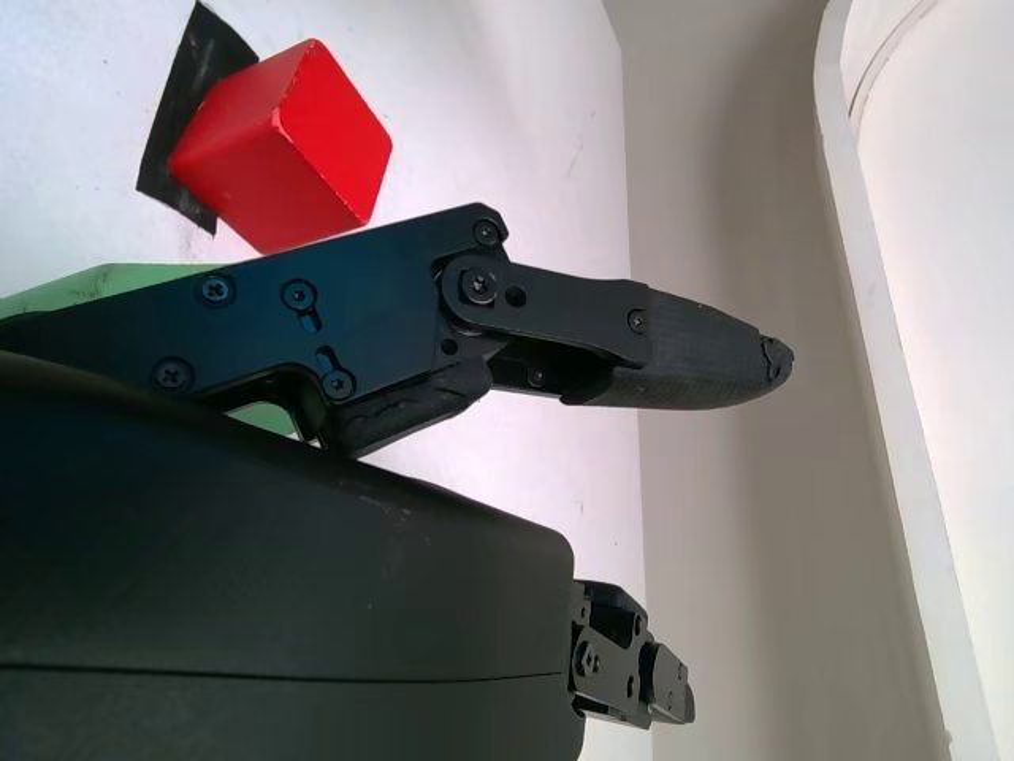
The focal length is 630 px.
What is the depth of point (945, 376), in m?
0.759
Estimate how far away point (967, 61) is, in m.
0.878
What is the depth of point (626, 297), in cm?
9.6
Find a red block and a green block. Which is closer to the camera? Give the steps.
Red block: at (282, 145), depth: about 18.9 cm
Green block: at (95, 282), depth: about 13.1 cm
Compare the depths: 13.1 < 18.9
Closer: green block
